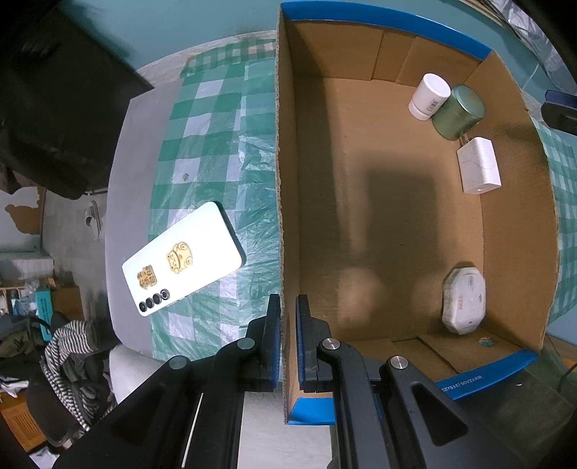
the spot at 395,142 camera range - 19.5 centimeters
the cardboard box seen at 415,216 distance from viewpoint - 19.2 centimeters
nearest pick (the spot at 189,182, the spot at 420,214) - the spot at 420,214
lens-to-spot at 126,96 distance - 58.4 centimeters
